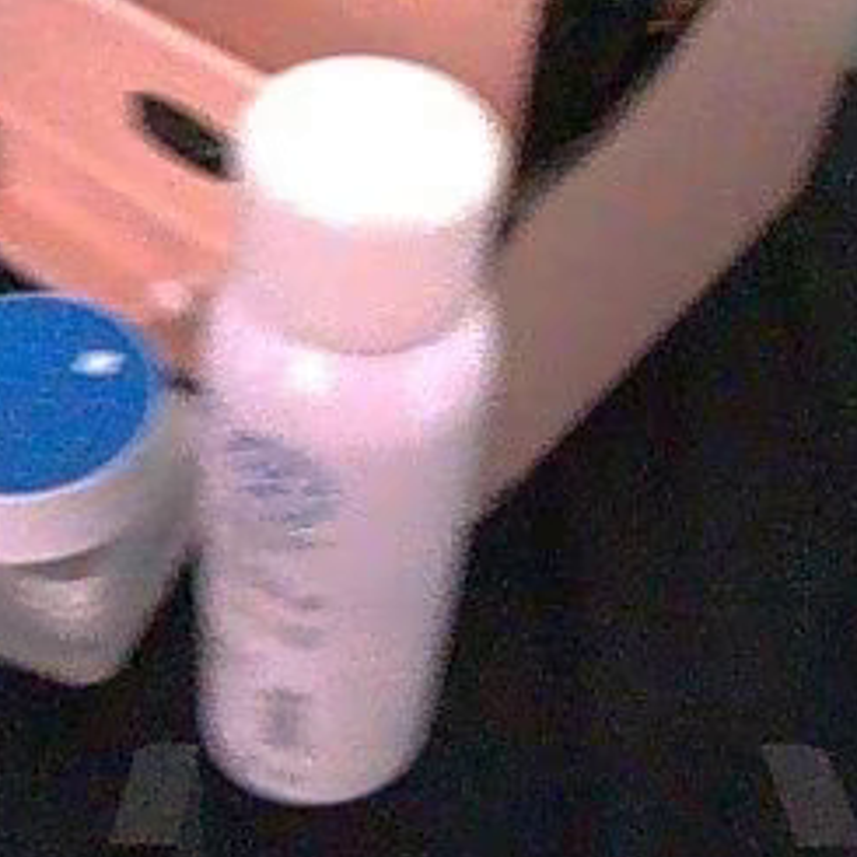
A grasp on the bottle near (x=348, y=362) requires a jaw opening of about 42 millimetres.
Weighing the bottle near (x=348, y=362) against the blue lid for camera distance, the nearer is the bottle.
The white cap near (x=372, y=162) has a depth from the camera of 175 millimetres.
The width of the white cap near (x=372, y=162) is 33 millimetres.
